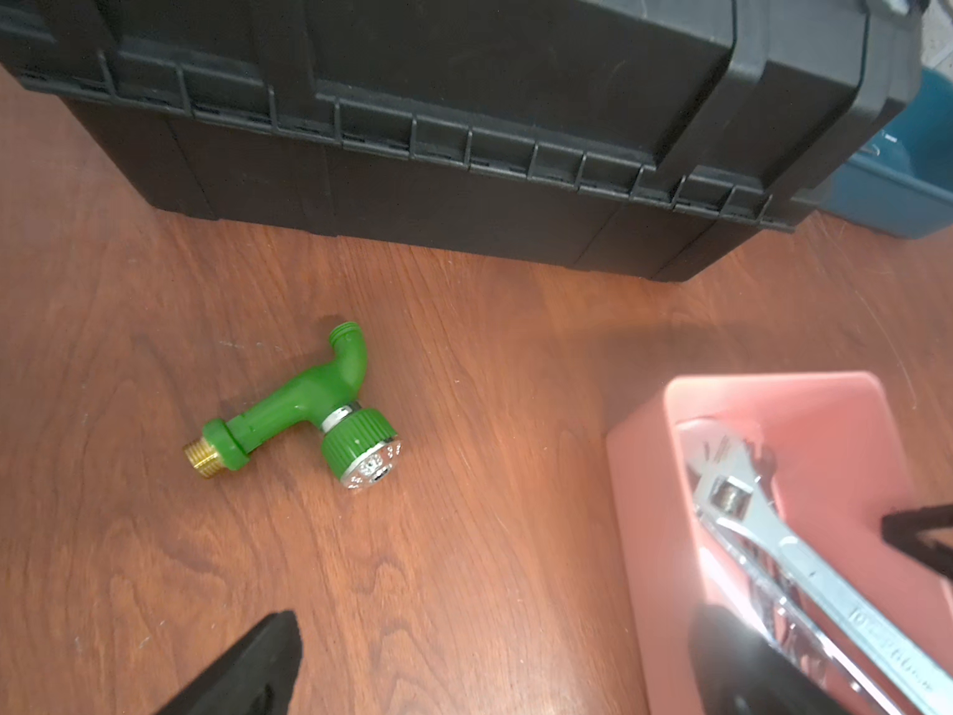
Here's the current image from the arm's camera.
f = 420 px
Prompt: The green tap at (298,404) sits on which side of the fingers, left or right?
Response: left

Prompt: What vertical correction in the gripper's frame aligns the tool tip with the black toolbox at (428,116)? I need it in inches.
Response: up 4.0 in

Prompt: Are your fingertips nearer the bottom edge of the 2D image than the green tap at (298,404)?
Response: yes

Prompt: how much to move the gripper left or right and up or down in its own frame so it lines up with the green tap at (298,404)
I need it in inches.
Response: left 4.3 in and down 1.0 in

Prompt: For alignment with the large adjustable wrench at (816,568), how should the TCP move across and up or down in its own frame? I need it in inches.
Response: right 7.1 in and down 4.4 in

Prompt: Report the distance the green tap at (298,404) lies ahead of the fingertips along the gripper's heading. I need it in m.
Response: 0.135 m

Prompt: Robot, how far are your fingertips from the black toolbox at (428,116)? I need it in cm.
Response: 19.2 cm

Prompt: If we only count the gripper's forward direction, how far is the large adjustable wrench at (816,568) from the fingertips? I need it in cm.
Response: 10.6 cm

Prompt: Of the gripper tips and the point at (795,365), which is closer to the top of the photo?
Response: the point at (795,365)

